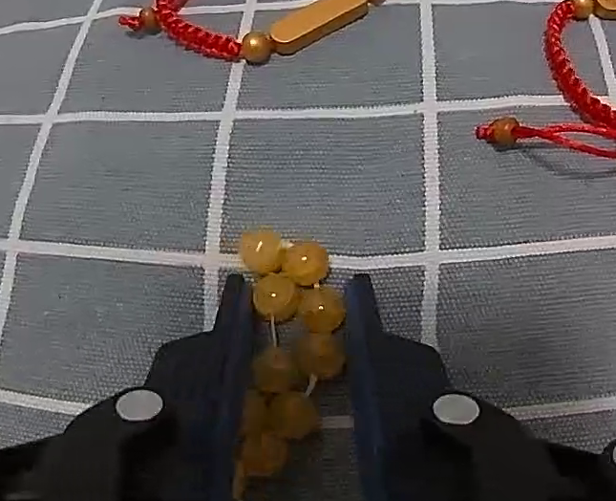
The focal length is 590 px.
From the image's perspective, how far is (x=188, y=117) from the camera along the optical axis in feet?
0.46

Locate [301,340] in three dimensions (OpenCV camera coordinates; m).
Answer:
(-0.001, 0.018, 0.117)

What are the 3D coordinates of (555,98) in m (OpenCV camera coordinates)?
(0.062, -0.036, 0.134)

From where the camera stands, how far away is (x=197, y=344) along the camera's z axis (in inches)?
3.85

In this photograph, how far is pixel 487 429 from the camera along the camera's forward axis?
77 millimetres

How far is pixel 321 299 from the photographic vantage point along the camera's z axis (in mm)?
118

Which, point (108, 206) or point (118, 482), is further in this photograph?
point (108, 206)

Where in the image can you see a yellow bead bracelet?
[289,294]

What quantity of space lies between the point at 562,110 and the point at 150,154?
0.10 m

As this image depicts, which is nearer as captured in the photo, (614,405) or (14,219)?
(614,405)

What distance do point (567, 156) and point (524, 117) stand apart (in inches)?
0.57

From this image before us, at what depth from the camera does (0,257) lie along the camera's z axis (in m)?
0.13

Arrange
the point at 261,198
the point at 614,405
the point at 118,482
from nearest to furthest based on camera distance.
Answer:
the point at 118,482, the point at 614,405, the point at 261,198

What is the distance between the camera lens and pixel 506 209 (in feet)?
0.41

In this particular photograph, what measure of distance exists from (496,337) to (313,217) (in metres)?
0.05

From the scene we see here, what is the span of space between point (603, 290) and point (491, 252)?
0.03 metres

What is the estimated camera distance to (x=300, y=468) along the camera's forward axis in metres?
0.11

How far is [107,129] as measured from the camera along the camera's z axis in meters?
0.14
